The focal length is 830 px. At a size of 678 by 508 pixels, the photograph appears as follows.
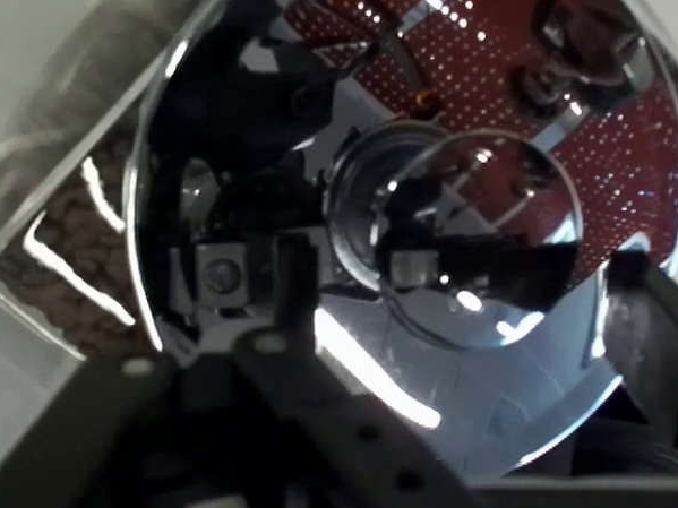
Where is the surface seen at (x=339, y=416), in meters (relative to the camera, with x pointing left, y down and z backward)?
(0.000, 0.019, -0.100)

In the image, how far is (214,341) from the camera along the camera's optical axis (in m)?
0.16

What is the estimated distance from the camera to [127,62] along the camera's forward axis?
200 millimetres

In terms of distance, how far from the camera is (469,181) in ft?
0.56

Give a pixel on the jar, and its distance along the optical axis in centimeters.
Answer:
[62, 254], 19.3 centimeters

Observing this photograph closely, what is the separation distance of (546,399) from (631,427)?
228 mm

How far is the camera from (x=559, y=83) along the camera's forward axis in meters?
0.18

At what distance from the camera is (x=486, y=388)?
0.19 meters

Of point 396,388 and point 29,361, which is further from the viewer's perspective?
point 29,361

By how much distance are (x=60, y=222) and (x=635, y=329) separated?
12.6 centimetres

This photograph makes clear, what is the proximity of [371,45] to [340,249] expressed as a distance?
43 mm

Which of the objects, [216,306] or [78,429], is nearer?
[78,429]

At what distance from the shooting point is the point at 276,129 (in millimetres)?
167

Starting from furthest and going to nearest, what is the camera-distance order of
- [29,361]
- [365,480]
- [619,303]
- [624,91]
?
[29,361] > [624,91] > [619,303] > [365,480]

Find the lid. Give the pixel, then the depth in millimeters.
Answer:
(255, 127), 165 millimeters

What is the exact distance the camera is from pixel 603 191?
19.0cm

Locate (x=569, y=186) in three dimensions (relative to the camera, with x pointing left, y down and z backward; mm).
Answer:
(-47, -14, -172)

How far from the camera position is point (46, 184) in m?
0.19

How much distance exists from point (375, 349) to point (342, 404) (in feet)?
0.26
